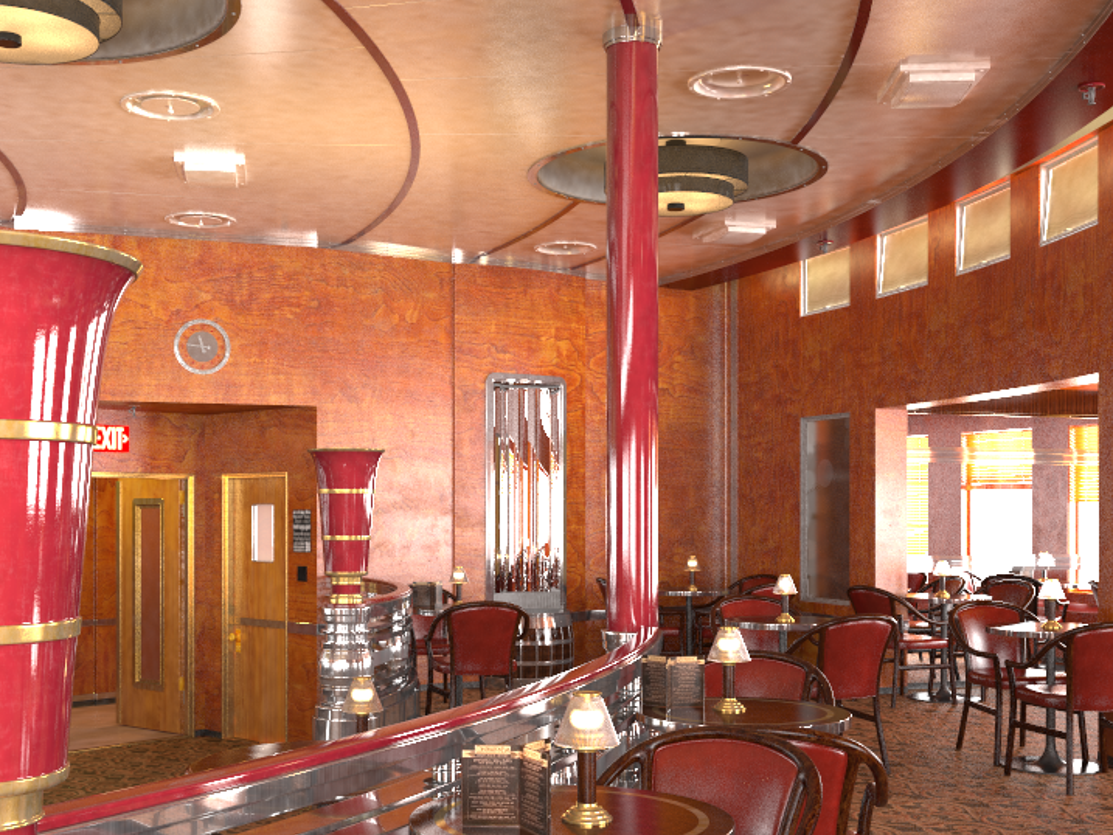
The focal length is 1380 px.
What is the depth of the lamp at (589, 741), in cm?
269.8
